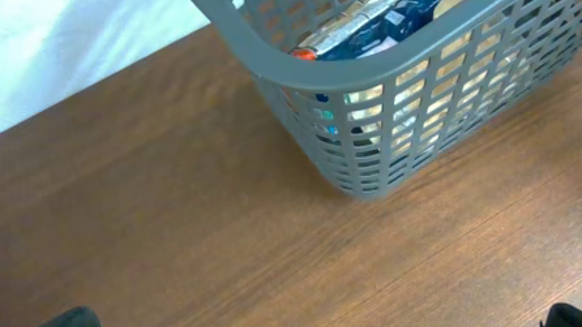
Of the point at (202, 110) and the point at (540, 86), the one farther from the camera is the point at (202, 110).
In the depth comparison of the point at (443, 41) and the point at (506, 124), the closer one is the point at (443, 41).
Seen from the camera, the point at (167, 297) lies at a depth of 473 mm.
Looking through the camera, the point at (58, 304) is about 496 mm away.
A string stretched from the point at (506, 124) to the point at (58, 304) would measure 561 mm.
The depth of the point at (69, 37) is 595 mm.
